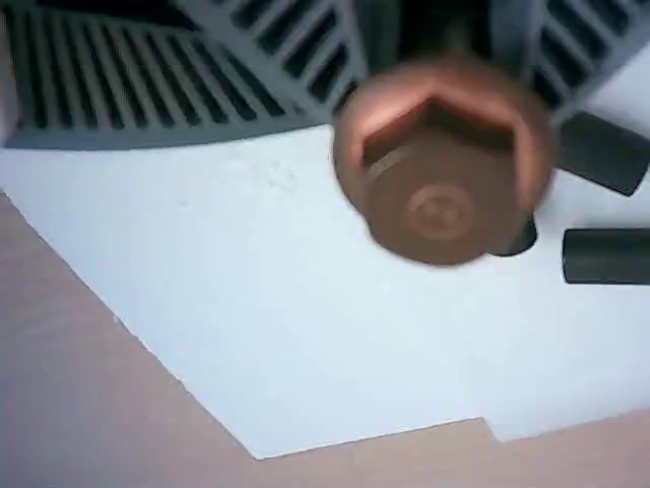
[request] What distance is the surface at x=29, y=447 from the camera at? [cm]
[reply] about 20.6 cm
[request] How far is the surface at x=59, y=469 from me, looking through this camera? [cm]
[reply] about 20.5 cm
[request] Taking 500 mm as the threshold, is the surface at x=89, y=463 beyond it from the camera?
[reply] no
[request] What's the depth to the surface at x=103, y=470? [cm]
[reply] about 21.0 cm
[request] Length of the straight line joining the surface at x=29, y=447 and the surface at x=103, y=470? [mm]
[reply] about 33 mm
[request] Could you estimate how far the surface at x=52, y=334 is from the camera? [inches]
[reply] about 9.1 in
